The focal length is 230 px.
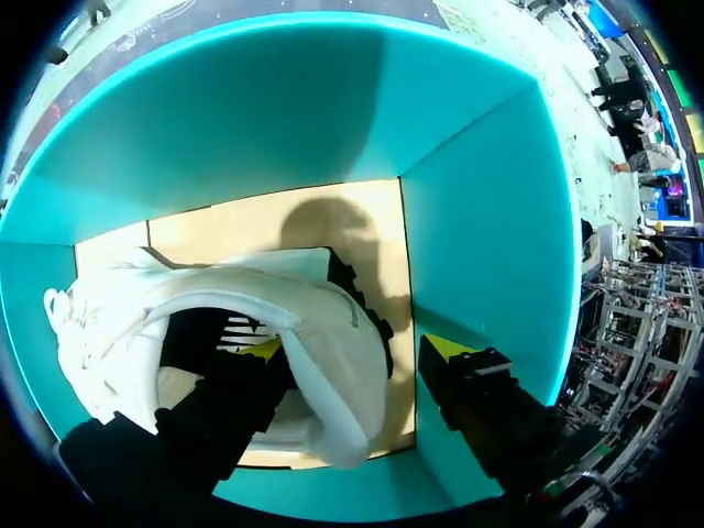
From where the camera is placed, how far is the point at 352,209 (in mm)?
167

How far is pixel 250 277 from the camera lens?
0.077 m

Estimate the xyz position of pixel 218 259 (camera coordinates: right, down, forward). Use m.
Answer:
(-0.101, 0.004, 0.149)

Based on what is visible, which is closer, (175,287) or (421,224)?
(175,287)

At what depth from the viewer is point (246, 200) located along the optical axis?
0.493 feet

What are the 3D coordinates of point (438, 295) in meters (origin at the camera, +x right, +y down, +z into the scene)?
(0.051, 0.027, 0.140)

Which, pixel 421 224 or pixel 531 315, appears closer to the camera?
pixel 531 315

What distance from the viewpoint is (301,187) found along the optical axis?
15.3 centimetres

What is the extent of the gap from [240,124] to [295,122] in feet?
0.064

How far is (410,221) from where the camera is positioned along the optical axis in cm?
16.4

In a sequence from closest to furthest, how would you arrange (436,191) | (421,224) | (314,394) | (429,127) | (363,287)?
(314,394) → (429,127) → (436,191) → (421,224) → (363,287)

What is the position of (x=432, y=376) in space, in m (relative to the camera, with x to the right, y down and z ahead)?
(0.032, 0.052, 0.084)

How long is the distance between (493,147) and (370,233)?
4.31 inches

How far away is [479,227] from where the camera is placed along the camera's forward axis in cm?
9.5

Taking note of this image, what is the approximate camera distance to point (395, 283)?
0.582 ft

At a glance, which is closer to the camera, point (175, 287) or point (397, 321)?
point (175, 287)

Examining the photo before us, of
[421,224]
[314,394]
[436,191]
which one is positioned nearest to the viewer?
[314,394]

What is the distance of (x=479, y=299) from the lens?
101mm

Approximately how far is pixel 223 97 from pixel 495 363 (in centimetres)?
12.0

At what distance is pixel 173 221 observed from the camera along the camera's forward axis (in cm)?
13.9

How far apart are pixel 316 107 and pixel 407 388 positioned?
220mm

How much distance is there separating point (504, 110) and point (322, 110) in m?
0.066

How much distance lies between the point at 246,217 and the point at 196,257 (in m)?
0.052
